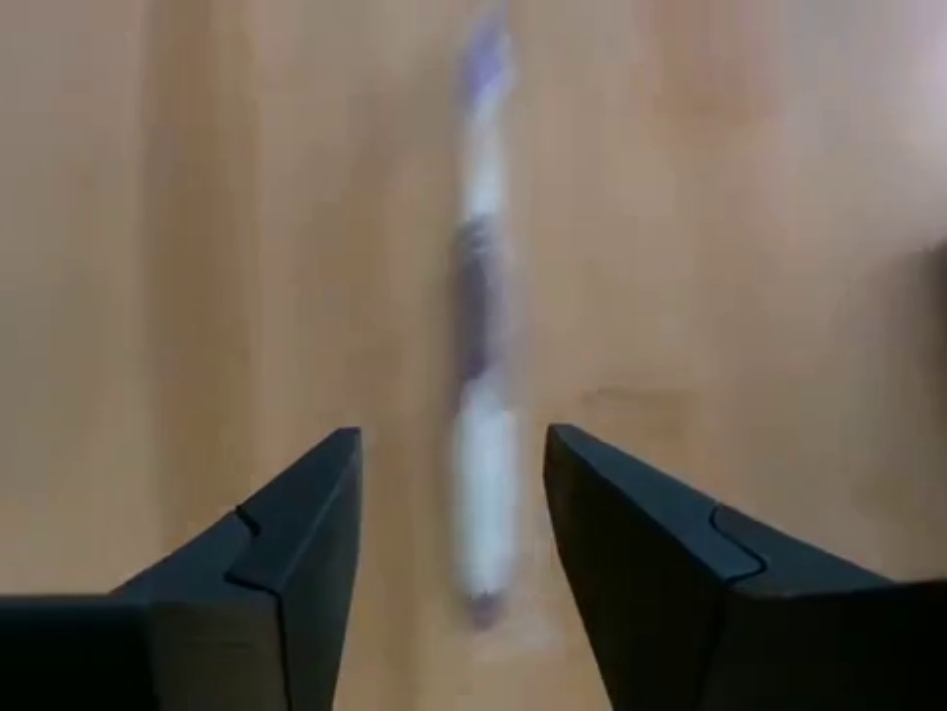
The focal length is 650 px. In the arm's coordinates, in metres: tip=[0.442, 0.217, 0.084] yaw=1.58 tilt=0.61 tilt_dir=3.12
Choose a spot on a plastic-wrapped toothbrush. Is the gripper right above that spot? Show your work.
Plastic-wrapped toothbrush: at (484, 427)
Going straight down, the gripper lands at: (435, 480)
Gap right in the picture ≈ 0.015 m
Gap up in the picture ≈ 0.015 m
Picture right, in the arm's axes = (cos(yaw), sin(yaw)) = (cos(1.58), sin(1.58)) = (-0.009, 1.000)
Picture up, in the arm's axes = (-sin(yaw), cos(yaw)) = (-1.000, -0.009)
Move = gap right × picture right + gap up × picture up = 0.015 × (-0.009, 1.000) + 0.015 × (-1.000, -0.009) = (-0.015, 0.015) m
Goal = tip + move = (0.442, 0.217) + (-0.015, 0.015) = (0.427, 0.232) m
Distance to move = √((-0.015)² + 0.015²) = 0.021 m
Lined up (within 0.02 m)? 0.021 ≥ 0.02, so no
